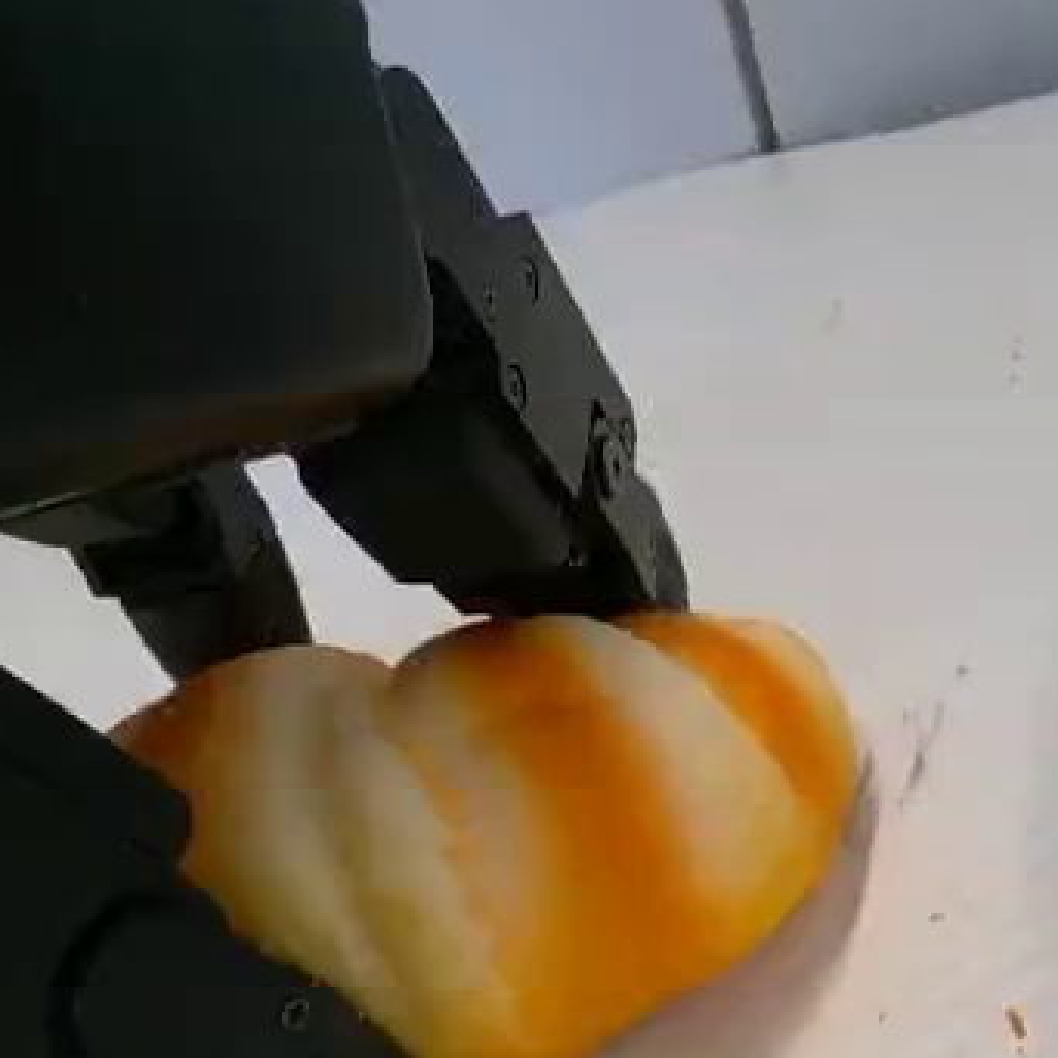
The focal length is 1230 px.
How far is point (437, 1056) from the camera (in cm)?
13.2
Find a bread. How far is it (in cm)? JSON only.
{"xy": [527, 830], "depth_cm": 13.5}
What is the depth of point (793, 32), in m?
0.404
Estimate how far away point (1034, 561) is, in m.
0.195
